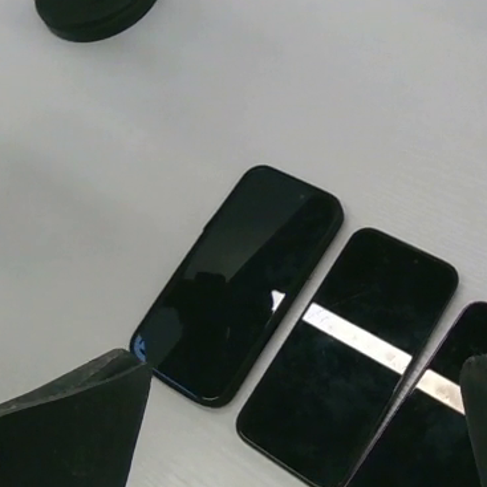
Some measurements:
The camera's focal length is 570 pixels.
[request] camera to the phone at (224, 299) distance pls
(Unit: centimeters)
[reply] 34.9
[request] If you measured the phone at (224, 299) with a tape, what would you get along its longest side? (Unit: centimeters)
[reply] 15.0
